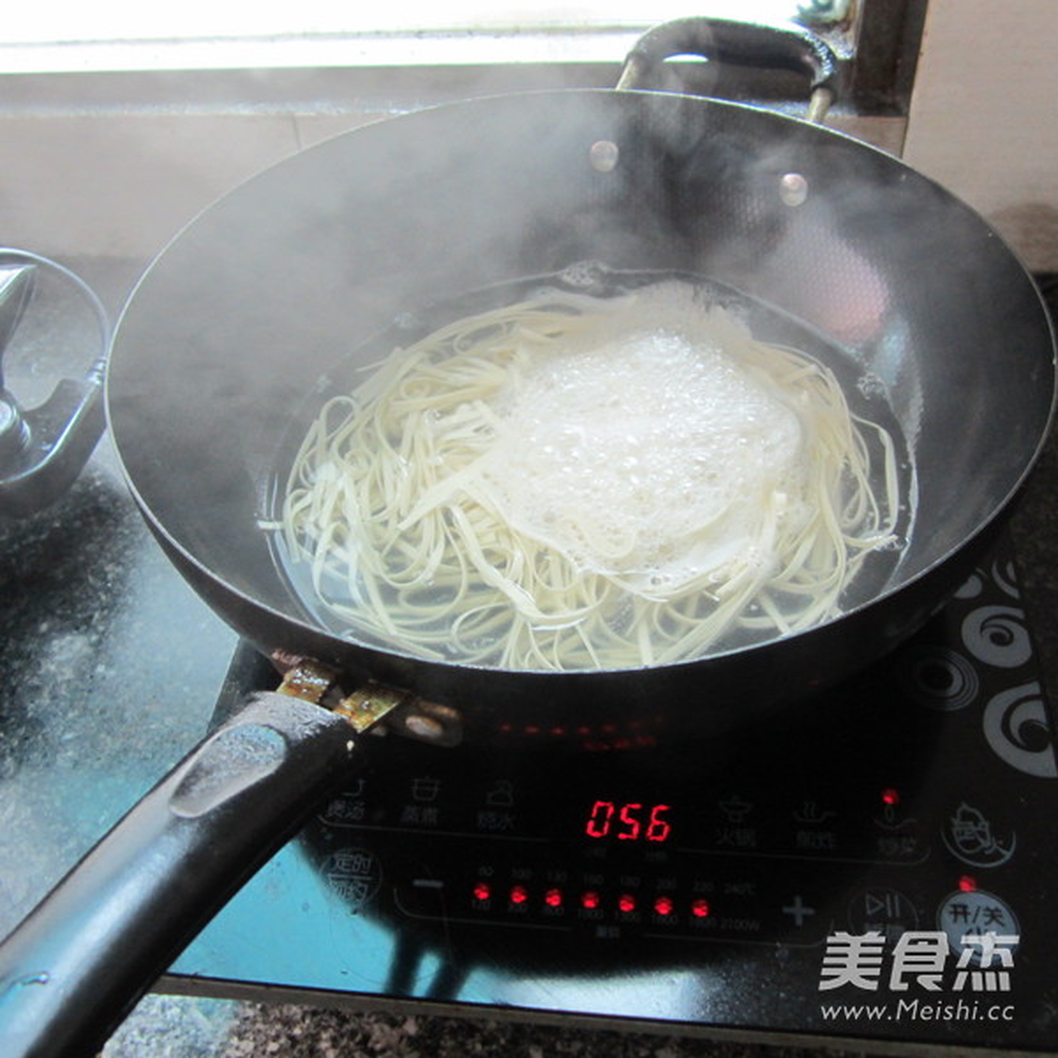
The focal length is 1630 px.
Out of the red led display at pixel (628,820) and the wok rim at pixel (584,674), which is closer in?
The wok rim.
Out of the metal wok handle loop at pixel (737,53) and the control button at pixel (977,924), which is closer in?
The control button.
Out of the point at (900,695) and the point at (983,170), which is closer in?
The point at (900,695).
How far is the red led display at pixel (628,820) located from the wok rim at pixel (584,674) (centimetres)?
10.7 cm.
How far away does the point at (4,637) sit from the point where this was shot (centimetres)?
66.6 cm.
How far does the camera sit from the point at (826,750) (centimetres)?
58.9 cm.
